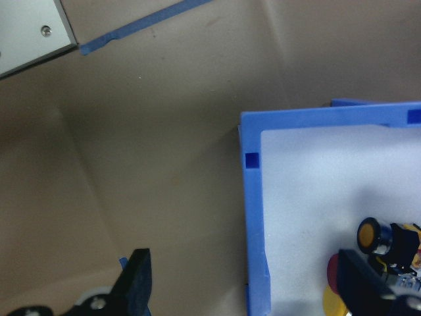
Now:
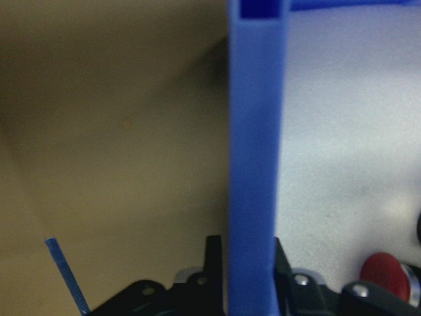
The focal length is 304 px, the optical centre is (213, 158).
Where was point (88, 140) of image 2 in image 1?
[149, 191]
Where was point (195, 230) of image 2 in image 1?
[219, 247]
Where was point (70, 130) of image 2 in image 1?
[137, 185]
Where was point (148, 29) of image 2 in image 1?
[187, 124]
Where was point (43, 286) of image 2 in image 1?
hidden
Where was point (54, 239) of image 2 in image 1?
[125, 257]
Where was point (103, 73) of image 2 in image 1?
[159, 150]
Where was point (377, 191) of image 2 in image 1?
[331, 217]
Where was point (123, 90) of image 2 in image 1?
[171, 160]
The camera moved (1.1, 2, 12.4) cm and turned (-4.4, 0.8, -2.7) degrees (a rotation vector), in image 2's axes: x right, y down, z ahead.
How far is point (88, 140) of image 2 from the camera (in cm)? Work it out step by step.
In image 1: (149, 191)
Lens distortion: small
Corrected for the turn = (149, 191) rotated by (4.4, -0.8, 2.7) degrees = (144, 164)
Disparity in x = 144 - 88 = 56 px
Pixels from centre = 144 - 213 = -69 px
Depth = (focal length * move right - pixels from centre * move ahead) / disparity = (304 * 1.1 - (-69) * 12.4) / 56 = (334.4 - (-855.6)) / 56 = 1190 / 56 = 21.2 cm
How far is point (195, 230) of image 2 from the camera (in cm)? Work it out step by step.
In image 1: (219, 247)
Lens distortion: small
Corrected for the turn = (219, 247) rotated by (4.4, -0.8, 2.7) degrees = (211, 222)
Disparity in x = 211 - 195 = 16 px
Pixels from centre = 211 - 213 = -2 px
Depth = (focal length * move right - pixels from centre * move ahead) / disparity = (304 * 1.1 - (-2) * 12.4) / 16 = (334.4 - (-24.8)) / 16 = 359.2 / 16 = 22.4 cm
